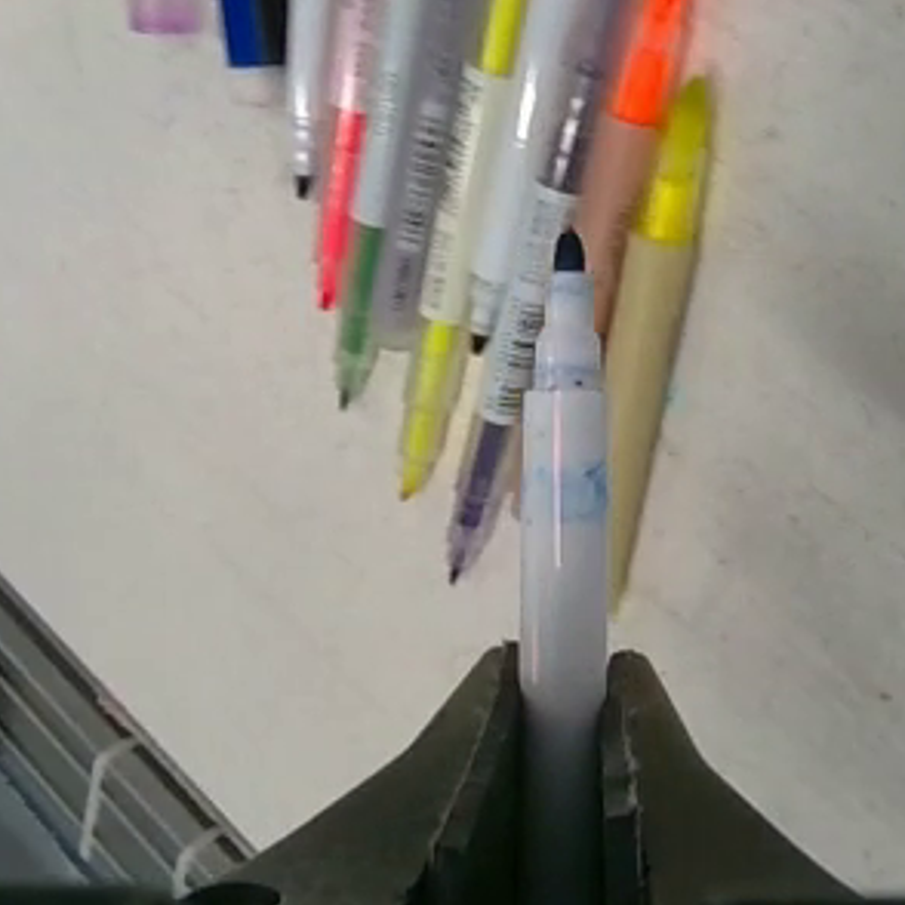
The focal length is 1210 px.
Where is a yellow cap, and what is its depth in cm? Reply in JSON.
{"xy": [669, 220], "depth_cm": 19.5}
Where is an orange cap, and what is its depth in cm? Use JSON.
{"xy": [641, 90], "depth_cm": 19.0}
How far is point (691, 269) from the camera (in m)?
0.205
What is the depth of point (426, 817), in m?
0.095
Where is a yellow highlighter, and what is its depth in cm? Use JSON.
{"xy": [657, 281], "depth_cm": 20.0}
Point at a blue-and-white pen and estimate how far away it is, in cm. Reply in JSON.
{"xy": [561, 660], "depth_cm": 12.3}
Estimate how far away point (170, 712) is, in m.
0.369
